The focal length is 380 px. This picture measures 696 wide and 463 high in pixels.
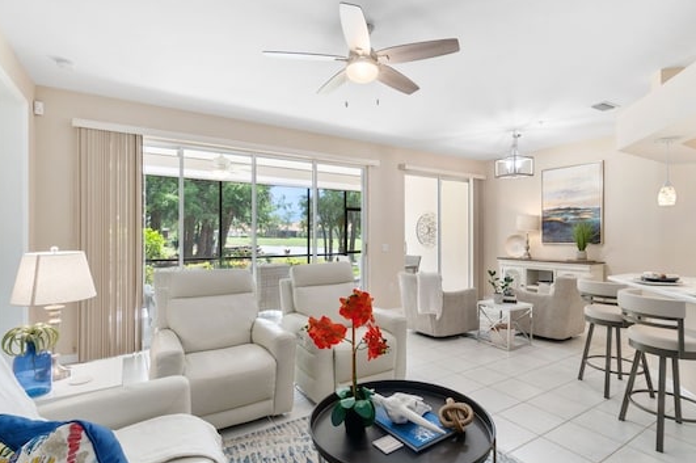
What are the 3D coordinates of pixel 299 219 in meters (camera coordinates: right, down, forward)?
(-0.65, -0.16, 5.24)

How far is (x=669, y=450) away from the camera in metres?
2.16

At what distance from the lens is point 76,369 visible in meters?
2.34

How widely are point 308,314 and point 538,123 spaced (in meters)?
3.64

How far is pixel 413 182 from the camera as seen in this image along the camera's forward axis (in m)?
6.39

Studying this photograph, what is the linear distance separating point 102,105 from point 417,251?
4.81 m

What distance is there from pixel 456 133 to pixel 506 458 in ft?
13.1

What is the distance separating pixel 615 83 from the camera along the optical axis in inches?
127

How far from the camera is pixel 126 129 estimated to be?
13.1ft

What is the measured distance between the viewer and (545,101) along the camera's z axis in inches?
149

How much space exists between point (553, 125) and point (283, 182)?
11.7 feet

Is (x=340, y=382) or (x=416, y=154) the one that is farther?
(x=416, y=154)

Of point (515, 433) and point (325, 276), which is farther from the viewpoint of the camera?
point (325, 276)

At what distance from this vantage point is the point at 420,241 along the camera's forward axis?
6.60 meters

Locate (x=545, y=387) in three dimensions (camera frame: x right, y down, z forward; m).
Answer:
(1.67, 1.31, 3.08)

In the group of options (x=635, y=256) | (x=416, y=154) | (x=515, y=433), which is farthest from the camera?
(x=416, y=154)

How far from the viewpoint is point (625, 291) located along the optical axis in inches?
101

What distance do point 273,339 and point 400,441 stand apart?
4.24 ft

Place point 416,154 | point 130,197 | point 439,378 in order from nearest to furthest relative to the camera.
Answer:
point 439,378, point 130,197, point 416,154

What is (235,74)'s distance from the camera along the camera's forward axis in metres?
3.30

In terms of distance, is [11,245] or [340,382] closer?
[340,382]

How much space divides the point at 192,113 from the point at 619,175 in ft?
18.5

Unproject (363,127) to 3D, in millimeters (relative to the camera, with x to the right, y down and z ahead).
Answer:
(221, -1353, 4907)
